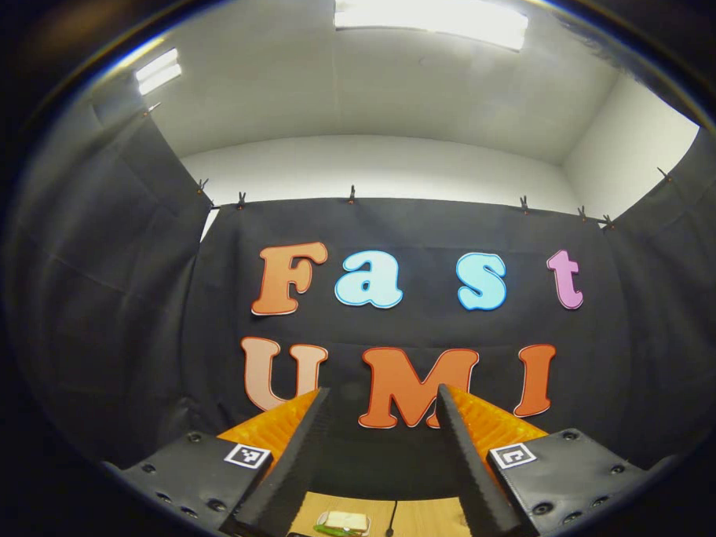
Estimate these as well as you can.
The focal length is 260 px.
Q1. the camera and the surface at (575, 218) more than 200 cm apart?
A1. No.

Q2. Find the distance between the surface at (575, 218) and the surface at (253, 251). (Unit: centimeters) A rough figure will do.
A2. 147

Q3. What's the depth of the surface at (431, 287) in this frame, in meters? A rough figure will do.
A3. 0.73

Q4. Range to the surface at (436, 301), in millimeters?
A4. 707

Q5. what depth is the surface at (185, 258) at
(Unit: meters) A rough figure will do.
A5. 0.77

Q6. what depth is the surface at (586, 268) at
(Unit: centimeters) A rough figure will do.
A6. 73

